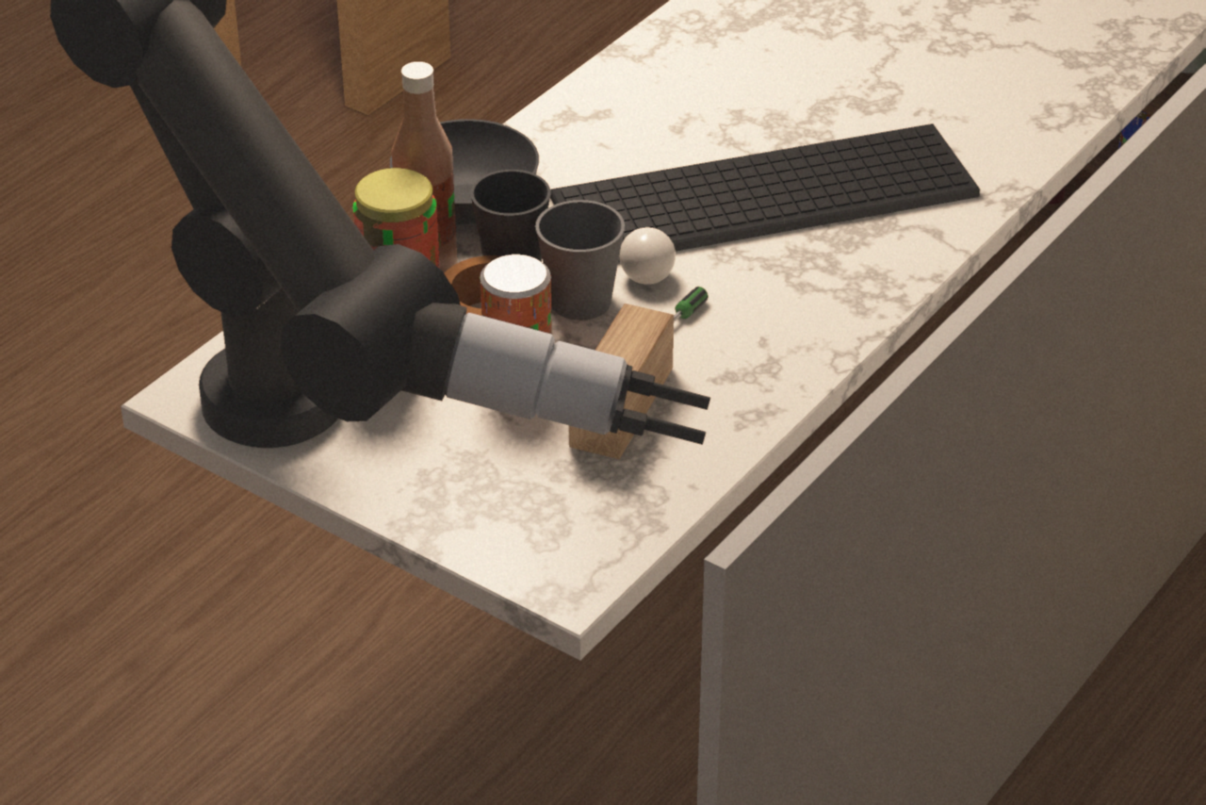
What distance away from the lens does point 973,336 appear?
2.33 meters

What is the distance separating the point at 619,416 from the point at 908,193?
730 mm

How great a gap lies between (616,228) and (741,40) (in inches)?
20.10

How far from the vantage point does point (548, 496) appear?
7.853 ft

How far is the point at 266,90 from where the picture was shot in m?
4.06

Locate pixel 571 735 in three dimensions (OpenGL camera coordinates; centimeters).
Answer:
(-3.6, -38.2, -300.4)

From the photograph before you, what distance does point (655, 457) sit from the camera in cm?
243.5

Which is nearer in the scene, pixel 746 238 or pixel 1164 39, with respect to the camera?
pixel 746 238

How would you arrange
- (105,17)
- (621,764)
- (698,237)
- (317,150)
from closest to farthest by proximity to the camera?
(105,17) → (698,237) → (621,764) → (317,150)

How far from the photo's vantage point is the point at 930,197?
2.74m

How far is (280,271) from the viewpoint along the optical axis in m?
2.17

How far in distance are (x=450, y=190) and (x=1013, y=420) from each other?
0.60m

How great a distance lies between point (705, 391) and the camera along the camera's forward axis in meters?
2.51

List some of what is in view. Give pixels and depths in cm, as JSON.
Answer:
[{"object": "ball", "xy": [647, 255], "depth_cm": 260.5}]

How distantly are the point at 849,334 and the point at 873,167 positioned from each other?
0.27m

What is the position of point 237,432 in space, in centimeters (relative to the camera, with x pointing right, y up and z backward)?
(-34.0, -2.8, -243.6)

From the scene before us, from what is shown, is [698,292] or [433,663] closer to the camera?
[698,292]

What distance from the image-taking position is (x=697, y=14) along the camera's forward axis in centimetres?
305.0
